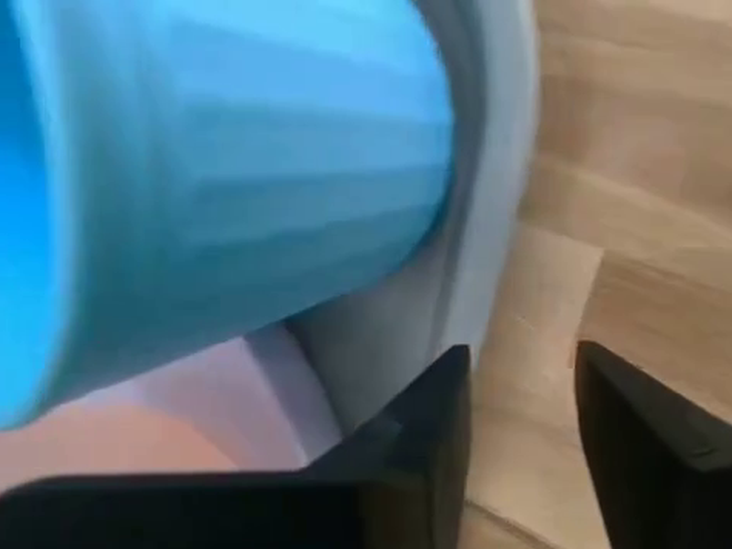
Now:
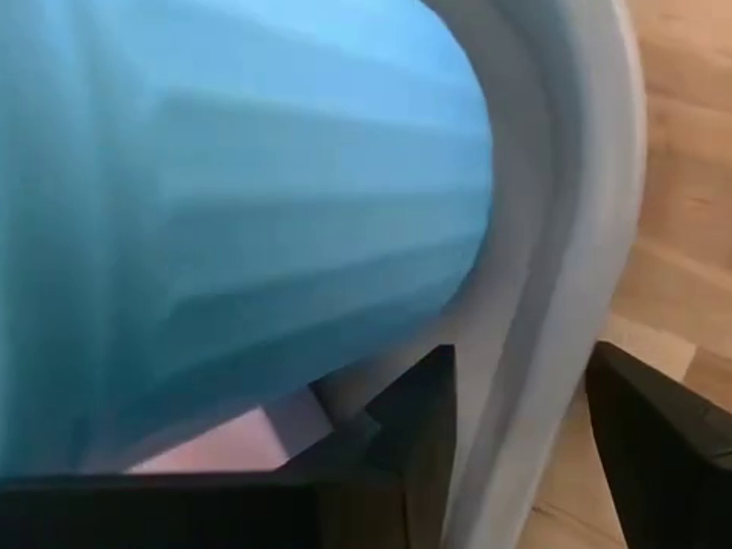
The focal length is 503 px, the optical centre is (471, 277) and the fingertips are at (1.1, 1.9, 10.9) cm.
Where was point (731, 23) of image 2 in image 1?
out of view
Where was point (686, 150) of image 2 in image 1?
[582, 79]
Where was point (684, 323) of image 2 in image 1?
[594, 230]
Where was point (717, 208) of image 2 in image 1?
[612, 127]
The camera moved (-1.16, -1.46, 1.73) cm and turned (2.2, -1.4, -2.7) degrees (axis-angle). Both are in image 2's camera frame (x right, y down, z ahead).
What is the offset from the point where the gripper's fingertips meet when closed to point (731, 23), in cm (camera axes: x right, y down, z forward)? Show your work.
In image 1: out of view, so can't triangulate
Estimated depth ≈ 9.2 cm
Right of the camera = (x − centre x) × depth ÷ focal length = (731 − 471) × 9.2 ÷ 503 = 4.8 cm
Down from the camera = (y − centre y) × depth ÷ focal length = (23 − 277) × 9.2 ÷ 503 = -4.6 cm
Offset = (right, down, depth) − fingertips = (4.8, -4.6, 9.2) − (1.1, 1.9, 10.9) = (3.7, -6.5, -1.7) cm
Is that point where the fingertips would close? no
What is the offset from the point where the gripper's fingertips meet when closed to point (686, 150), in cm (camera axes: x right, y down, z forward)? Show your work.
In image 1: (582, 79)
Lens distortion: small
Without the rotation = (582, 79) rotated by (-2.2, 1.4, 2.7) degrees = (602, 106)
Shift in x = 602 − 686 = -84 px
Pixels from centre = 602 − 471 = 131 px
Depth = (focal length × move right − pixels from centre × move ahead) ÷ shift = (503 × (-1.16) − 131 × 1.73) ÷ (-84) = (-583.48 − 226.63) ÷ (-84) = -810.11 ÷ (-84) = 9.6 cm
Right of the camera = (x − centre x) × depth ÷ focal length = (686 − 471) × 9.6 ÷ 503 = 4.1 cm
Down from the camera = (y − centre y) × depth ÷ focal length = (150 − 277) × 9.6 ÷ 503 = -2.4 cm
Offset = (right, down, depth) − fingertips = (4.1, -2.4, 9.6) − (1.1, 1.9, 10.9) = (3.0, -4.3, -1.3) cm
Is that point where the fingertips would close? no
